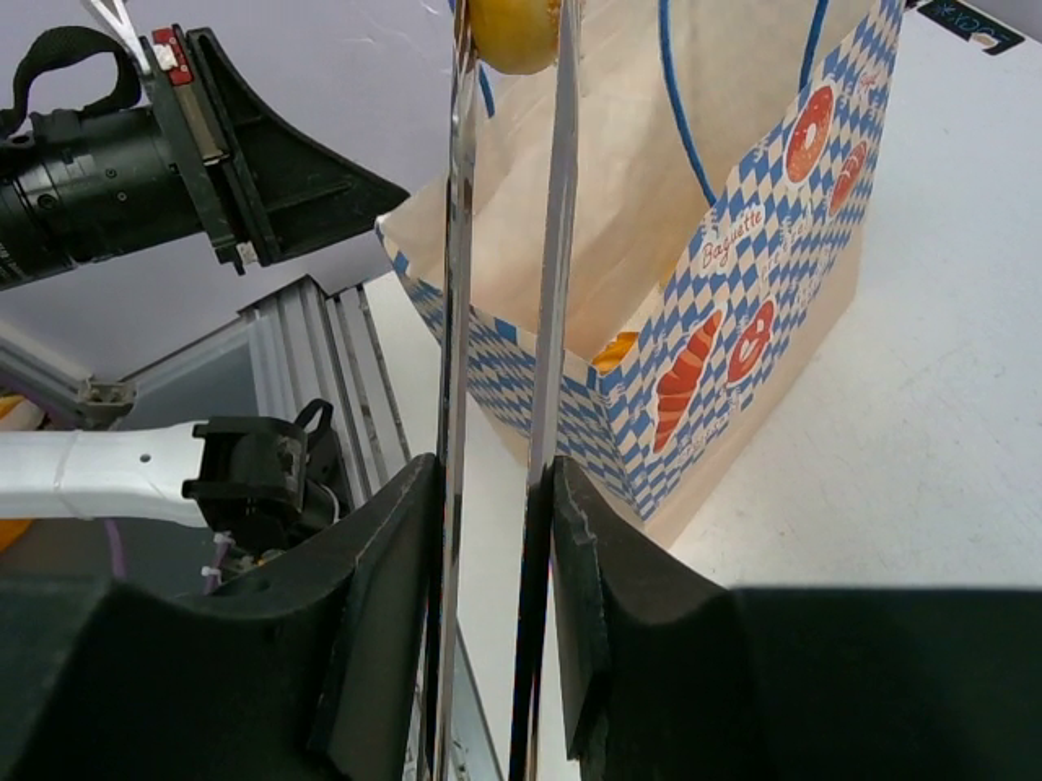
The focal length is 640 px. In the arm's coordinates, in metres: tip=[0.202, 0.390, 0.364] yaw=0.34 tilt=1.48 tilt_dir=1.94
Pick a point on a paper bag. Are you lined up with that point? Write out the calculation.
Paper bag: at (757, 218)
Going straight down, the gripper lands at: (660, 700)
Error right in the image ≈ 0.092 m
Error up in the image ≈ 0.171 m
Image right, in the arm's axes = (cos(yaw), sin(yaw)) = (cos(0.34), sin(0.34)) = (0.943, 0.333)
Image up, in the arm's axes = (-sin(yaw), cos(yaw)) = (-0.333, 0.943)
Move = error right × image right + error up × image up = 0.092 × (0.943, 0.333) + 0.171 × (-0.333, 0.943) = (0.030, 0.192) m
Target = tip + move = (0.202, 0.390) + (0.030, 0.192) = (0.232, 0.582) m
Length of the move = √(0.030² + 0.192²) = 0.194 m
Lined up (within 0.02 m)? 0.194 ≥ 0.02, so no
